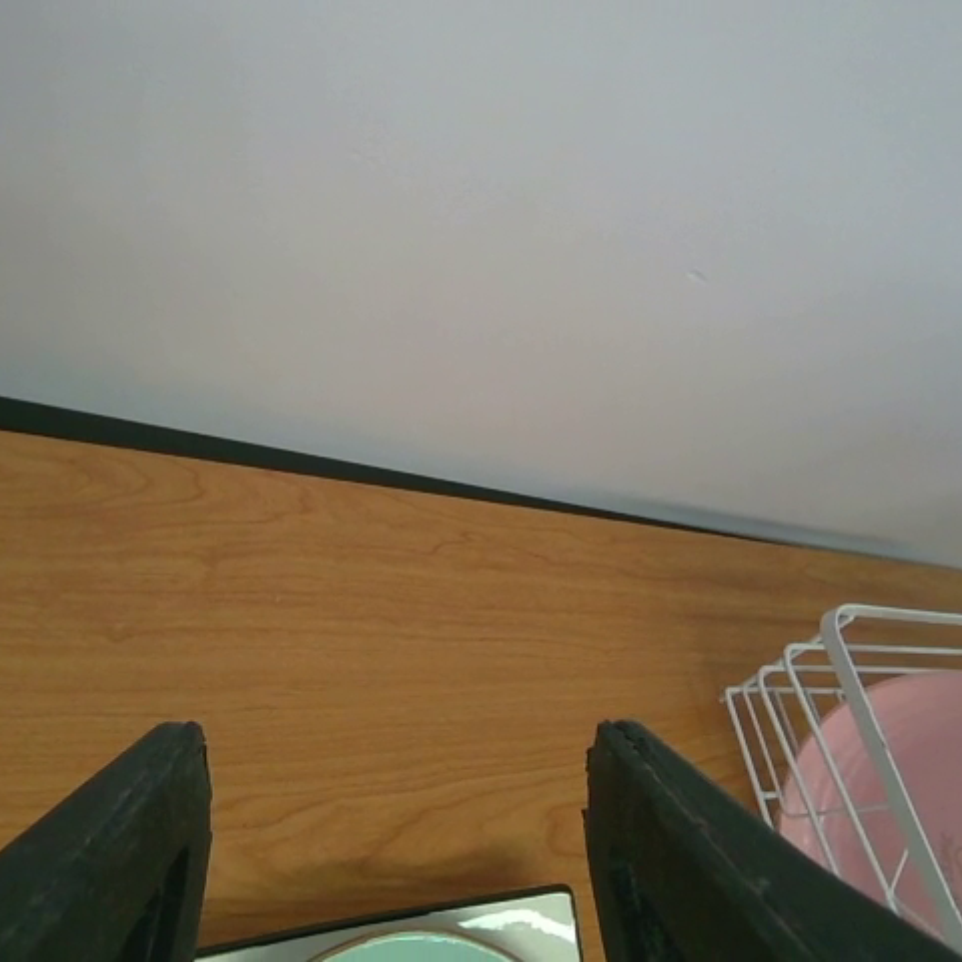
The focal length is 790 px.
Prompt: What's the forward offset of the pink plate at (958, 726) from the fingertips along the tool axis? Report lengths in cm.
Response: 23.2 centimetres

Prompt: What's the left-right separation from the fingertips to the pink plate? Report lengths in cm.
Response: Right by 28.3 centimetres

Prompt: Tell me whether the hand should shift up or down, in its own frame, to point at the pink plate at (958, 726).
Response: Down

